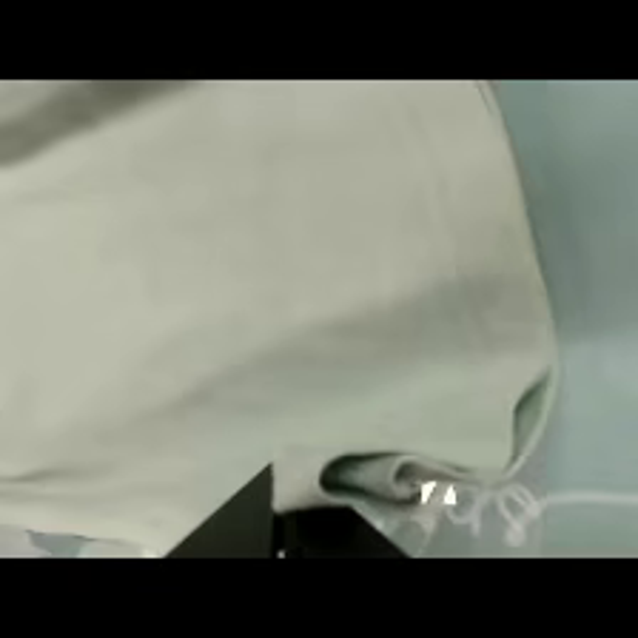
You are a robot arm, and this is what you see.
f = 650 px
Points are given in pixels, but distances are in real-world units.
Point [531, 260] and point [602, 462] sit about 5.9 cm from each other.
Point [568, 246] and point [556, 237] sit about 0.3 cm from each other.
Point [568, 343] and point [508, 160] sit about 4.8 cm from each other.
